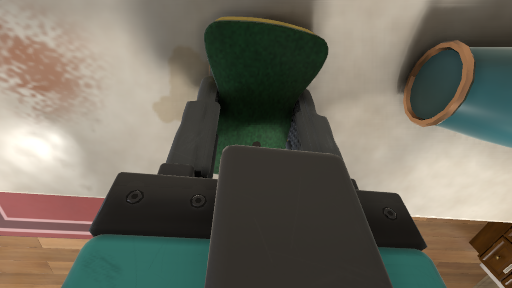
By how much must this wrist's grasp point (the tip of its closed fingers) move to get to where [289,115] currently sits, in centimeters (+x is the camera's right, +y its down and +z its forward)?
(2.1, 1.2, -1.6)

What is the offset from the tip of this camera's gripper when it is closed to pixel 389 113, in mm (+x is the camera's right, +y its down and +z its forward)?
(103, 6, 22)

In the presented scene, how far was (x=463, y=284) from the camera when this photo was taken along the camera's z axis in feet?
6.358

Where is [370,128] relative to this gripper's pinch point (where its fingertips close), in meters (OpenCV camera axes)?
(0.091, 0.017, 0.028)

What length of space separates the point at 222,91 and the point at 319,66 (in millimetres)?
54

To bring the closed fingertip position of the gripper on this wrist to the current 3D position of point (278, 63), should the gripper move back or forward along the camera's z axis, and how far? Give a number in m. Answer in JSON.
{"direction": "back", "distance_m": 0.034}

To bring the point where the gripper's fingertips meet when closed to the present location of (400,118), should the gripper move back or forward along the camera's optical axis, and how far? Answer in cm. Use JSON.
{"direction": "forward", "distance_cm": 2.5}

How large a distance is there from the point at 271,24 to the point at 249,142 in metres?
0.067

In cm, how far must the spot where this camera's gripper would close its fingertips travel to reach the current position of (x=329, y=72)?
5.5

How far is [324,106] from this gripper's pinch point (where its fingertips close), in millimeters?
54

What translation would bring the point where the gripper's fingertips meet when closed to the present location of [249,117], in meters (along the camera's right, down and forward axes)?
(-0.003, 0.013, -0.018)

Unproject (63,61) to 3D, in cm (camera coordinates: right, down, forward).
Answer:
(-12.0, -5.2, 14.5)

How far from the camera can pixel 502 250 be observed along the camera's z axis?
54.51 inches

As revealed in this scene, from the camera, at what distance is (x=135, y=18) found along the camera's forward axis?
0.136 metres

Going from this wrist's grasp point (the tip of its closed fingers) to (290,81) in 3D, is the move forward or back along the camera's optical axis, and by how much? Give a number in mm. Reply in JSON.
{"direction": "back", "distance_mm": 28}

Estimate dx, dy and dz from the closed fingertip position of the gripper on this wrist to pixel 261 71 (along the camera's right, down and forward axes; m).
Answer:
(0.004, -0.010, -0.032)

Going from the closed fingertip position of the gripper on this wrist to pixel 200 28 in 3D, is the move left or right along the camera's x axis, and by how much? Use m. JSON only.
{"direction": "left", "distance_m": 0.033}

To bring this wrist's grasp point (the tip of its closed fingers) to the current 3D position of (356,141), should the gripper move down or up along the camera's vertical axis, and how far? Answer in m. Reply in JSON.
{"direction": "down", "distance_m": 0.027}

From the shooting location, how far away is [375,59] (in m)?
0.156

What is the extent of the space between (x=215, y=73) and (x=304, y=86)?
5.0 cm
